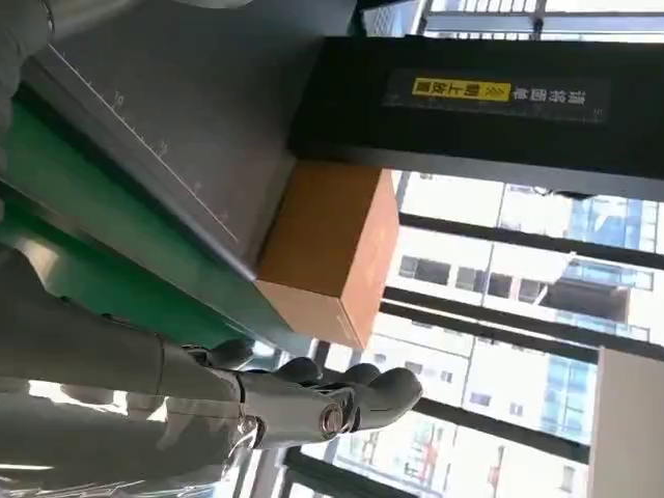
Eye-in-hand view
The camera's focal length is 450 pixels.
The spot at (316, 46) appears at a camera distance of 53.7 cm.
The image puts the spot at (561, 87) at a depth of 45.0 cm.
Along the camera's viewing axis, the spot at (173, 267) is 38.2 cm out.
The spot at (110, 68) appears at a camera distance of 23.9 cm.
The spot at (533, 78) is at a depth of 46.0 cm.
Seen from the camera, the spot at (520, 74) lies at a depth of 46.6 cm.
